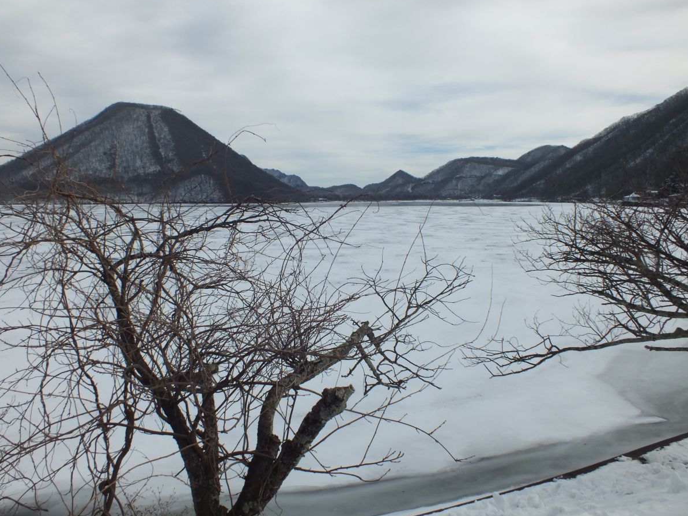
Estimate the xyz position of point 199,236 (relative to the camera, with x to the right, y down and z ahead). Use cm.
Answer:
(-113, -17, 334)

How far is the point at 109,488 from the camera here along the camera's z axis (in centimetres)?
247

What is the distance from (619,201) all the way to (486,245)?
16869 millimetres

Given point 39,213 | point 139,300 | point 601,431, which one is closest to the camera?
point 39,213

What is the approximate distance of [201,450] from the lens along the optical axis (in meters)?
3.54

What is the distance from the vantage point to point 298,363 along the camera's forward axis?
3284 millimetres

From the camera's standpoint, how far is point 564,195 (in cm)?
973

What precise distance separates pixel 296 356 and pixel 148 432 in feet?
3.76

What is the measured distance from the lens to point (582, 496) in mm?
6516

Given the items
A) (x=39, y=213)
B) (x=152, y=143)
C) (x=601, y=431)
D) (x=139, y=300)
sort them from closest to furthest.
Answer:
1. (x=39, y=213)
2. (x=139, y=300)
3. (x=152, y=143)
4. (x=601, y=431)

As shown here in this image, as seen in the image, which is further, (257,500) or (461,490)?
(461,490)

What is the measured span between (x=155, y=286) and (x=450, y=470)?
7.06m

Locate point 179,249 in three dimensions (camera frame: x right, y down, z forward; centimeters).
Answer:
(-123, -7, 320)

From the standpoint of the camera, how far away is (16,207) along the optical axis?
2.72 meters

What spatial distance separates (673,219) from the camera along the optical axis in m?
7.52

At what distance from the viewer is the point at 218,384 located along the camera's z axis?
267 centimetres

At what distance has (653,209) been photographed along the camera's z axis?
8343mm

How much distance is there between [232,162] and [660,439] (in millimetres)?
9697

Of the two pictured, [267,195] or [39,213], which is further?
[267,195]

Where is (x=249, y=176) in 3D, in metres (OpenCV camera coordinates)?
(-1.24, -1.06, 5.59)

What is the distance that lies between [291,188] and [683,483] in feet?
24.2

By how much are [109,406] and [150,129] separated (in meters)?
3.34
